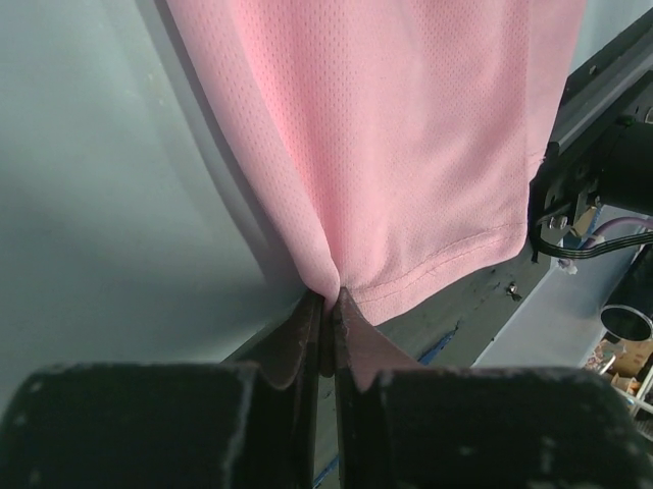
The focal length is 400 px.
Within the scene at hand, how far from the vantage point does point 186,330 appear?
0.118m

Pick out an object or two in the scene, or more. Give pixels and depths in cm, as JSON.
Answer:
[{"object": "bench", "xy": [92, 184], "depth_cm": 8.7}, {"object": "light pink t-shirt", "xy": [409, 131], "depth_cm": 15.1}]

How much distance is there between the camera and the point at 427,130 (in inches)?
6.19

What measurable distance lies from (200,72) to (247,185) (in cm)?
3.2

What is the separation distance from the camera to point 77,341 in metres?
0.097

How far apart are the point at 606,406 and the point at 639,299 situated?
2.310 feet

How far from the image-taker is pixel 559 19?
0.194 meters

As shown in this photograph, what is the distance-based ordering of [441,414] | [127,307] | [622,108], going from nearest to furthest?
[441,414] → [127,307] → [622,108]

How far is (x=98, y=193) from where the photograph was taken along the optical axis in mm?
88

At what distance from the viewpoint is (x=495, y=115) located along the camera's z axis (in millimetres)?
174

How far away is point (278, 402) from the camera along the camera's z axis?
0.045 m

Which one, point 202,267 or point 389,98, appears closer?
point 202,267

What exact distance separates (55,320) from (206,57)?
7.0cm

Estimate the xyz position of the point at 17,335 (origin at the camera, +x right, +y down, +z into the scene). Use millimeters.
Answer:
(-70, 20, 88)

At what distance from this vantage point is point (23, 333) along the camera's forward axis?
0.089 metres

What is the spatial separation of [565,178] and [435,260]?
142mm

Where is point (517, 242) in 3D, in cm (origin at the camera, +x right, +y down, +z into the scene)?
(10.0, -0.3, 21.1)

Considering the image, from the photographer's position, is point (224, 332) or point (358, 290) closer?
point (224, 332)
